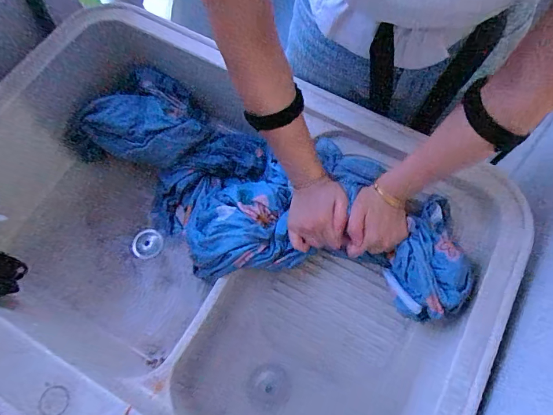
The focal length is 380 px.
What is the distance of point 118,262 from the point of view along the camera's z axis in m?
0.780

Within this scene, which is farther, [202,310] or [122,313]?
[122,313]

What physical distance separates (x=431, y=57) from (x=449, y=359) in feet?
1.236

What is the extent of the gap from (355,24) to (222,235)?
1.108ft

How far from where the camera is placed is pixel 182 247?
736 mm

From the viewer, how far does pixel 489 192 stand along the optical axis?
21.79 inches

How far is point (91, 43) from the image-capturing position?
2.326ft

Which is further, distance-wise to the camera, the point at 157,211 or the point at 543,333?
the point at 157,211

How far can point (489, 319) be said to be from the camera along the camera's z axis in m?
0.469

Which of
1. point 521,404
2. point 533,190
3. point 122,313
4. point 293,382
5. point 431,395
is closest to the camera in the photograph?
point 521,404

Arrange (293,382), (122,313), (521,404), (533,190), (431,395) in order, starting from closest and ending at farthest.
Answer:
(521,404) → (431,395) → (533,190) → (293,382) → (122,313)

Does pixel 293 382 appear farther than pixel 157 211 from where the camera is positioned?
No

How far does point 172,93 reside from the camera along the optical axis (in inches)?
29.55

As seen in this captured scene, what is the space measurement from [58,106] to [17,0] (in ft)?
0.633

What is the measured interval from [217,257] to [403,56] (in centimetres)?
37.4

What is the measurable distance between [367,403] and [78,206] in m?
0.633

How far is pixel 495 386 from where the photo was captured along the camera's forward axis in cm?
44.2

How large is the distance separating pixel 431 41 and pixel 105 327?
689 mm

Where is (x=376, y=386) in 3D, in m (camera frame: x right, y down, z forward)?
(0.151, 0.268, 0.557)

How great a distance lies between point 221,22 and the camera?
379mm

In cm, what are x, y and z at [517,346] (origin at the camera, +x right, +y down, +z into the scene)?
(30.0, 17.3, 45.1)

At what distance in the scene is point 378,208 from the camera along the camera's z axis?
0.506m

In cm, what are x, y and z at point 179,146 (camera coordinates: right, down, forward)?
(-18.4, -11.7, 73.1)
